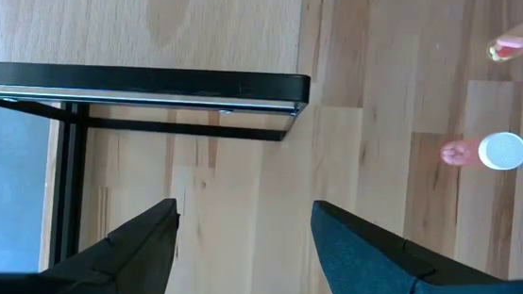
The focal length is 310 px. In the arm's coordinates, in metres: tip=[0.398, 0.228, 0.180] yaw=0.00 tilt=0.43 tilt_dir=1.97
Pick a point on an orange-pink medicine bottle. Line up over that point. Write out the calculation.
Orange-pink medicine bottle: at (495, 151)
Where the gripper would land: (268, 189)
Gap right in the image ≈ 0.161 m
Gap up in the image ≈ 0.030 m
Image right, in the arm's axes = (cos(yaw), sin(yaw)) = (cos(0.00), sin(0.00)) = (1.000, 0.000)
Image up, in the arm's axes = (-sin(yaw), cos(yaw)) = (0.000, 1.000)
Move = gap right × image right + gap up × image up = 0.161 × (1.000, 0.000) + 0.030 × (0.000, 1.000) = (0.161, 0.030) m
Goal = tip + move = (0.398, 0.228) + (0.161, 0.030) = (0.559, 0.258) m
Length of the move = √(0.161² + 0.030²) = 0.164 m
Lined up to begin with (within 0.02 m)? 0.164 ≥ 0.02, so no
